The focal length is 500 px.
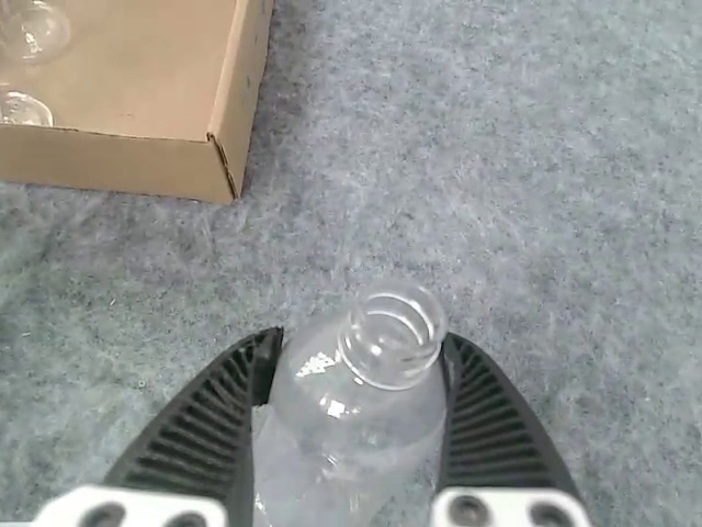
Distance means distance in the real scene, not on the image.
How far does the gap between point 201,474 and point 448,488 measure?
0.041m

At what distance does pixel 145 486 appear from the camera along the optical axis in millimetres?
78

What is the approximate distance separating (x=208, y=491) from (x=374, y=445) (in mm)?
57

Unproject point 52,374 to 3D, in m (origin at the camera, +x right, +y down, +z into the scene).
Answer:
(-0.114, 0.044, 0.193)

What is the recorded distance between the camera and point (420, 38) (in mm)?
257

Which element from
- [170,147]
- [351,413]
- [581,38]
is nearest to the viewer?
[351,413]

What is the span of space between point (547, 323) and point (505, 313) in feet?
0.061

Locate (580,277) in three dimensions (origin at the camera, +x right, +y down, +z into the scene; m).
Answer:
(0.104, 0.007, 0.221)

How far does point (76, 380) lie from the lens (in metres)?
0.193

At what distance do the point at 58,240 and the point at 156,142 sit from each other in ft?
0.238

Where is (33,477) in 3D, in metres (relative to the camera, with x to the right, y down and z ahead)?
(-0.114, 0.078, 0.181)

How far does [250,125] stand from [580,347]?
17.2 cm

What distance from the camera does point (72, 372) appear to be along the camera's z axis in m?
0.194

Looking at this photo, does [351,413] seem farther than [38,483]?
No

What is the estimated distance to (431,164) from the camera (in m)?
0.234

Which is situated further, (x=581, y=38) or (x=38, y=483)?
(x=581, y=38)

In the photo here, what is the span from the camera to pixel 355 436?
129 mm

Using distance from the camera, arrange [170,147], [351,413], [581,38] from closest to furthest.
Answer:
[351,413] < [170,147] < [581,38]

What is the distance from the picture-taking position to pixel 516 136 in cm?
24.3

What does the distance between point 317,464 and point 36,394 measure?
123 millimetres

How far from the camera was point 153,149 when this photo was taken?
0.595ft

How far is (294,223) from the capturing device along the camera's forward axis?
0.219 meters
